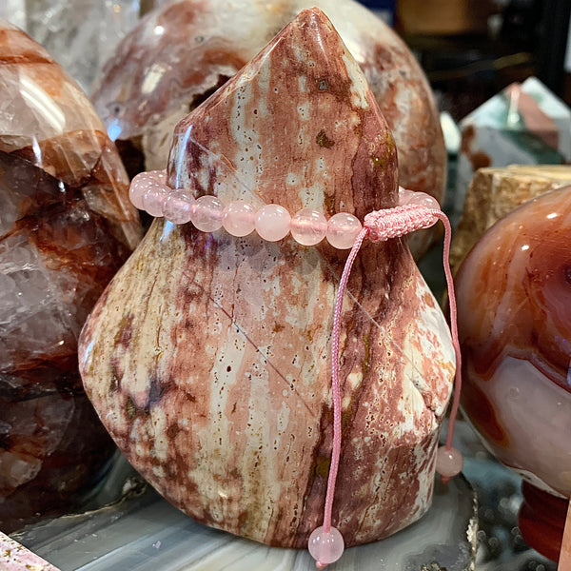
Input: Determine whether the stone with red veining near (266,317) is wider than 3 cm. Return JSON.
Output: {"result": true}
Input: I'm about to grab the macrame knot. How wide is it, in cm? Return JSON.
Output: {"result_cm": 0.7}
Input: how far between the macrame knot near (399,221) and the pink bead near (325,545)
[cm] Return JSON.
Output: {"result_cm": 7.5}
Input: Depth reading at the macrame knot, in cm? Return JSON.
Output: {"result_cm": 24.1}
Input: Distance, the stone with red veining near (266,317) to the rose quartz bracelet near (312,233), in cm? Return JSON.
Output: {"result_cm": 2.2}
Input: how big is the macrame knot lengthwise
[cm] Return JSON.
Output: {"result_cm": 1.7}
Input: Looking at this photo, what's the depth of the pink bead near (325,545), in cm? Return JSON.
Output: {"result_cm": 24.1}
